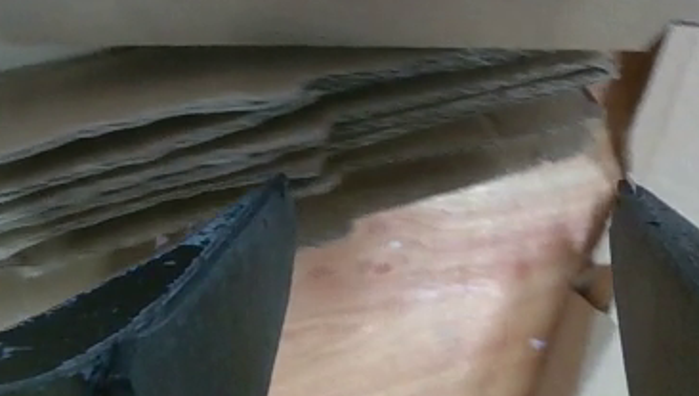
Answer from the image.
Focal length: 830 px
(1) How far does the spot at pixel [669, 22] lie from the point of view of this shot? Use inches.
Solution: roughly 5 inches
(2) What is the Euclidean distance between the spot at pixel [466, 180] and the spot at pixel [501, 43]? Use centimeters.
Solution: roughly 5 centimeters
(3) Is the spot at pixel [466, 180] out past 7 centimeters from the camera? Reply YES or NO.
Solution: YES
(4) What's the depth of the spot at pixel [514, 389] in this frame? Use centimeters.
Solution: roughly 24 centimeters
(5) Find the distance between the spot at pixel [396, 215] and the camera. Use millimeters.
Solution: roughly 221 millimeters
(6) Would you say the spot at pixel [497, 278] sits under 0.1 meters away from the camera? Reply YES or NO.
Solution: NO
